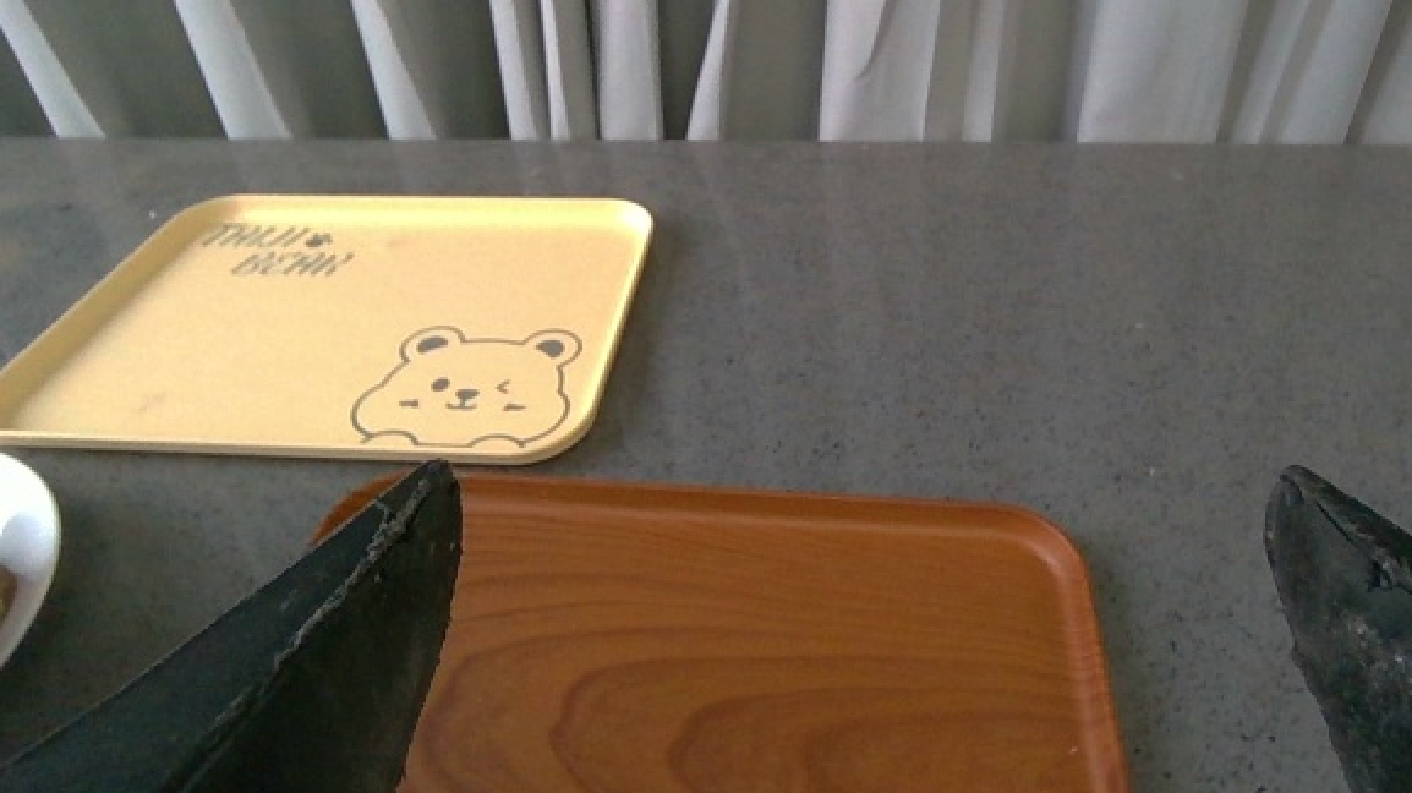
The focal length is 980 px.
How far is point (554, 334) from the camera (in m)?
0.522
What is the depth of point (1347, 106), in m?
0.660
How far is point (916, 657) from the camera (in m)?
0.351
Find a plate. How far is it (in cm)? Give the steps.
Position in the image: (400, 329)
Edge pixels: (53, 326), (620, 332)
Apparent size = √((620 - 53)² + (332 - 326)²) = 567 px
Physical size ≈ 31.1 cm
Depth = focal length · physical size / apparent size = 980 · 31.1 / 567 = 53.8 cm
